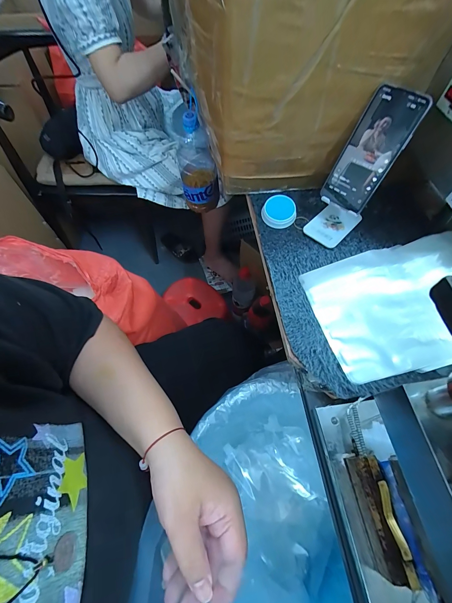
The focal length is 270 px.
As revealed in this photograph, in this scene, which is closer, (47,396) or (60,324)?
(47,396)

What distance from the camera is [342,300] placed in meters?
0.420

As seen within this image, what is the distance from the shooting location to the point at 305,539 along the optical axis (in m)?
0.521

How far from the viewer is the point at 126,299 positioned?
561 millimetres

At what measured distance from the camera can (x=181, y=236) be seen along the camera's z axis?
1430 mm

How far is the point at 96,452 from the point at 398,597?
0.338 metres

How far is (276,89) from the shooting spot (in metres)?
0.394

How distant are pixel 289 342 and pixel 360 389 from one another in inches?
4.22

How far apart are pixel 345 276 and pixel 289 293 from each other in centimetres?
9.3

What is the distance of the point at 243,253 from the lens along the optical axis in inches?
39.24

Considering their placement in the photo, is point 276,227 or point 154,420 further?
point 276,227

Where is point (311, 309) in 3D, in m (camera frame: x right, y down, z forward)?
(0.134, 0.012, 0.420)

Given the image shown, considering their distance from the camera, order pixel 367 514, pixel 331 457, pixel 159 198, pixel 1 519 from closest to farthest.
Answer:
pixel 1 519 < pixel 367 514 < pixel 331 457 < pixel 159 198

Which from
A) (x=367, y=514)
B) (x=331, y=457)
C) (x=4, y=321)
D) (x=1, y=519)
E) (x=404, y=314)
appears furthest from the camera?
(x=404, y=314)

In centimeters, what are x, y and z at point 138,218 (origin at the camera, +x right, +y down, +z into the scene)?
(-35.8, -33.6, 109.9)

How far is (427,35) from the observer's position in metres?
0.342

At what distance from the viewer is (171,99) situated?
1079 millimetres

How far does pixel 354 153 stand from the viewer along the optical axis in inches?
16.45

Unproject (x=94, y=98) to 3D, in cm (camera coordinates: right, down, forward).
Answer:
(-40.9, -63.2, 84.1)

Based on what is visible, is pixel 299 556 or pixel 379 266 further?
pixel 299 556

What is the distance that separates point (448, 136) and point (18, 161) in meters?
1.146

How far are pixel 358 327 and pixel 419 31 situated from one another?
1.268 ft

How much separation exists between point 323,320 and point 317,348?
0.155ft
